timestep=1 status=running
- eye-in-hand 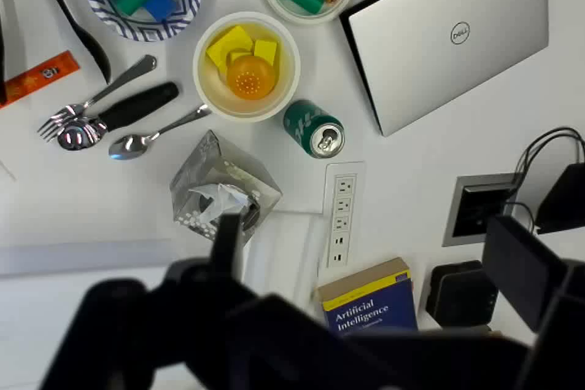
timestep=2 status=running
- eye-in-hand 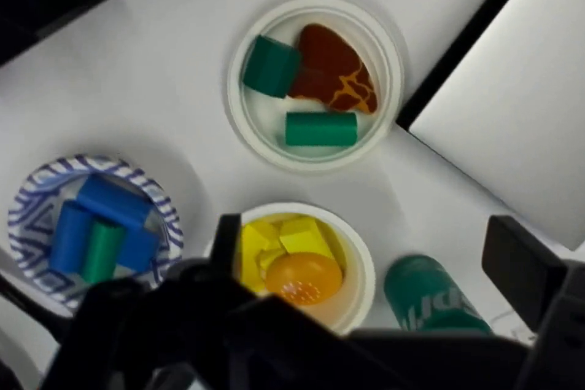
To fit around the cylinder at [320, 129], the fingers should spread 3.0 centimetres.
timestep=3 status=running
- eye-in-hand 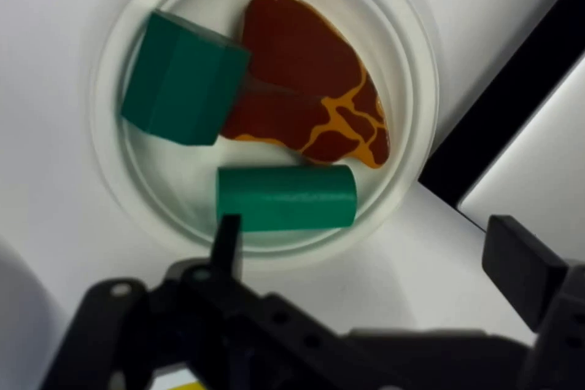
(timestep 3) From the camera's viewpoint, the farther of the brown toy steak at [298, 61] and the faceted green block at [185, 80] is the brown toy steak.
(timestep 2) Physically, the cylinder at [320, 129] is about 6.4 centimetres in length.
